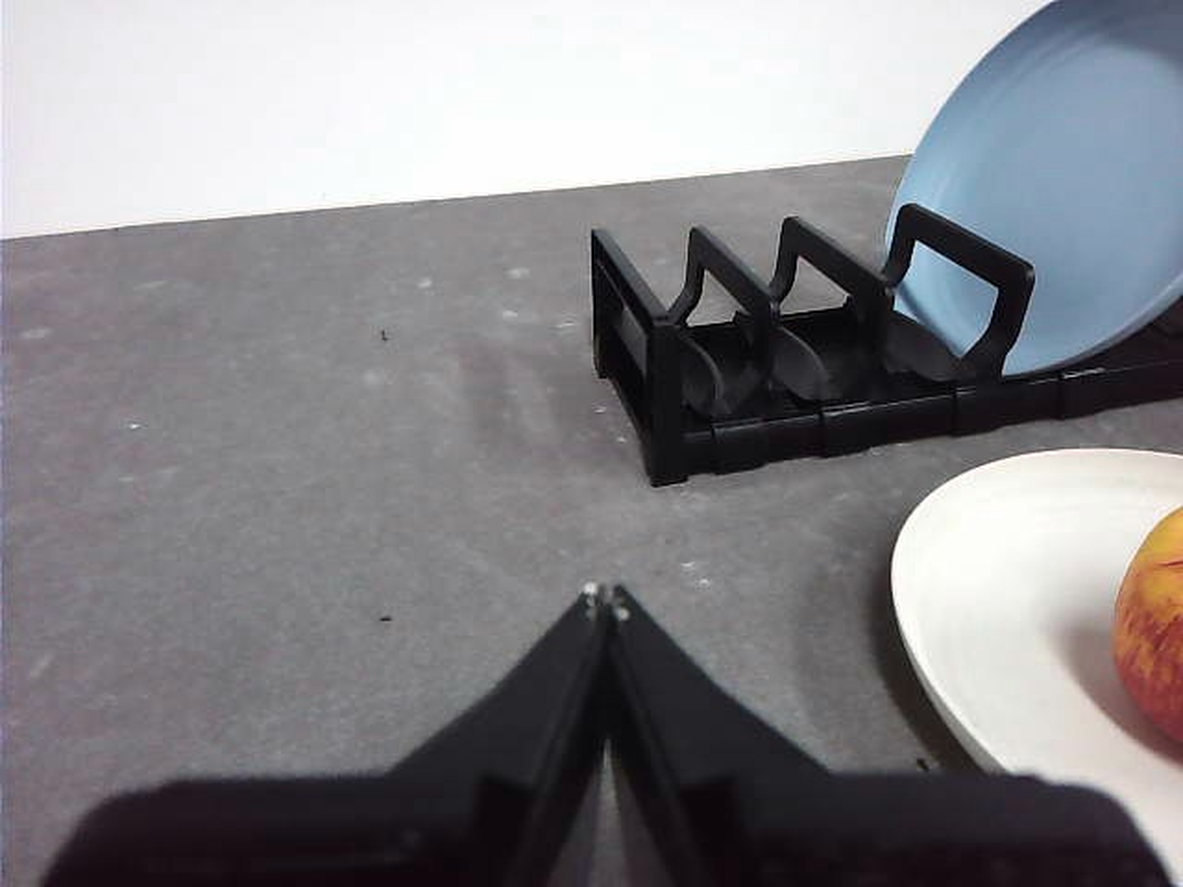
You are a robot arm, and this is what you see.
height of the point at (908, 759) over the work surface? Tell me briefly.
It's 0.0 cm up.
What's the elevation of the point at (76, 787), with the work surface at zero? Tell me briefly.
It's 0.0 cm up.
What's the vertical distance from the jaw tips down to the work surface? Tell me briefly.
I'd estimate 11.8 cm.
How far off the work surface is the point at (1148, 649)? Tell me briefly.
Its height is 4.0 cm.
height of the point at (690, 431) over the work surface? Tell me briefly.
It's 1.8 cm up.
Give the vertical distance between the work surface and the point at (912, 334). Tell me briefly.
It's 2.4 cm up.
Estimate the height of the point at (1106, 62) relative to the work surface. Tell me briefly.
It's 14.4 cm up.
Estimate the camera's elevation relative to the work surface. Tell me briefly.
The camera is at 21.2 cm.
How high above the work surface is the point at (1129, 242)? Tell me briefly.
It's 8.2 cm up.
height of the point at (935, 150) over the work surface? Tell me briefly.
It's 9.3 cm up.
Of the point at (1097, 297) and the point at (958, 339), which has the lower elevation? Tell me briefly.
The point at (958, 339) is lower.
